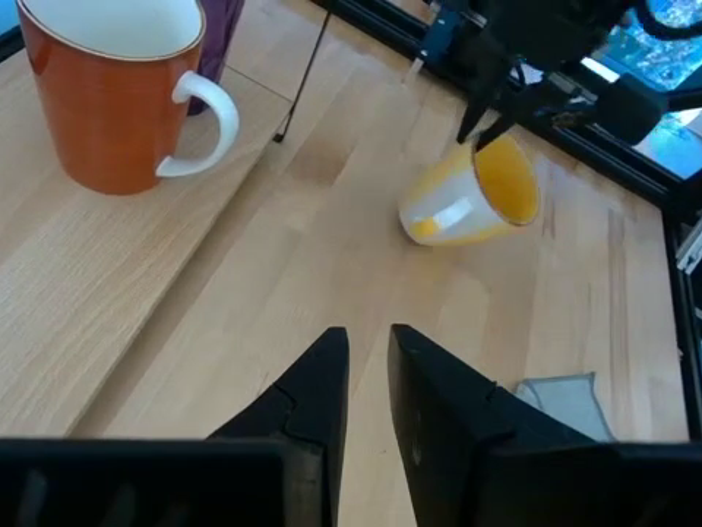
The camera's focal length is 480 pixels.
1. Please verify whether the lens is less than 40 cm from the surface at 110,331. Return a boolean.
true
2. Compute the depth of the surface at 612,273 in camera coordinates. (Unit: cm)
Estimated at 58.2 cm.
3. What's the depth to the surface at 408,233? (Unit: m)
Estimated at 0.457 m.
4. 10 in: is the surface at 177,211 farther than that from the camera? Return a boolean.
true
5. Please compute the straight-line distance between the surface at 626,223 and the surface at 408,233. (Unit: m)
Around 0.372 m, point to point.
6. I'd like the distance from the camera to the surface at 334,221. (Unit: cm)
Depth: 44.7 cm.
